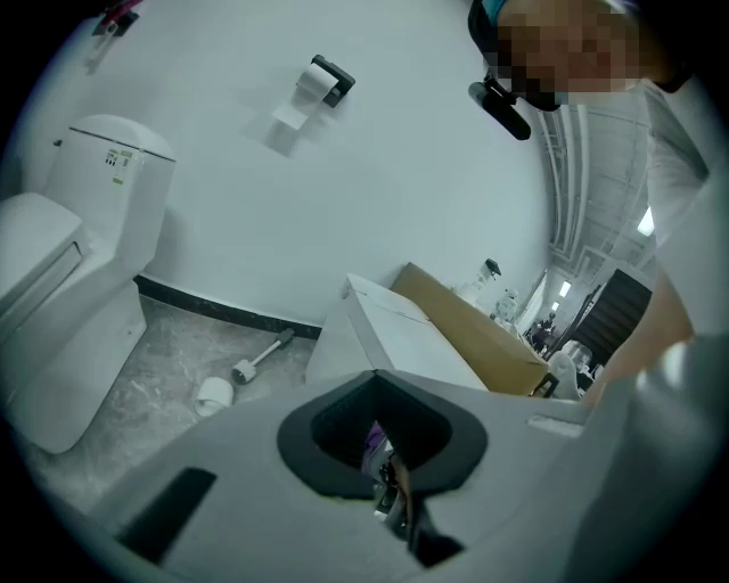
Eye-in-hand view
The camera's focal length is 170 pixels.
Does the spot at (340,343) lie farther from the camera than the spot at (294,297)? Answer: no
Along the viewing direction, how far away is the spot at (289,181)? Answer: 0.559 m
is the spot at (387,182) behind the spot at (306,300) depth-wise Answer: no
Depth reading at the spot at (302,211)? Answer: 0.636 m
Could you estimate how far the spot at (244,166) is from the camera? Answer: 0.460 m
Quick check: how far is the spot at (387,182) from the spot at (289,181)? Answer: 0.423 m
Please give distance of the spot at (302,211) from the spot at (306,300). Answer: 0.428 m
